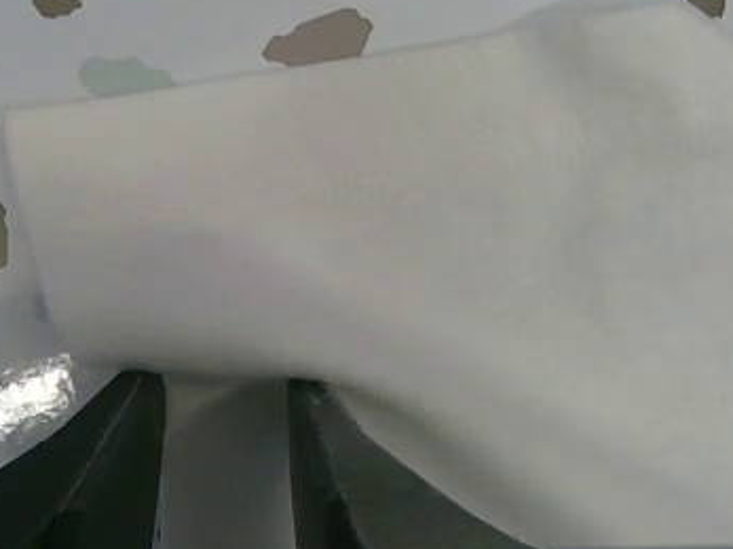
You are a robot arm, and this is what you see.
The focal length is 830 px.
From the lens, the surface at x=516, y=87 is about 6.4 in away.
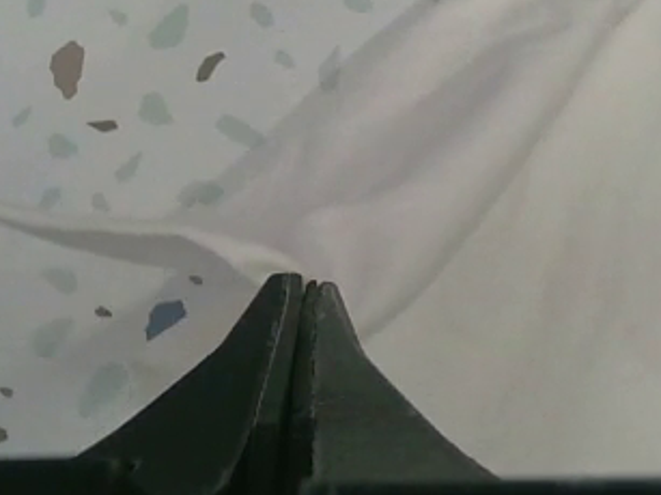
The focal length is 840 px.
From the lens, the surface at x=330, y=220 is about 12.1 in away.
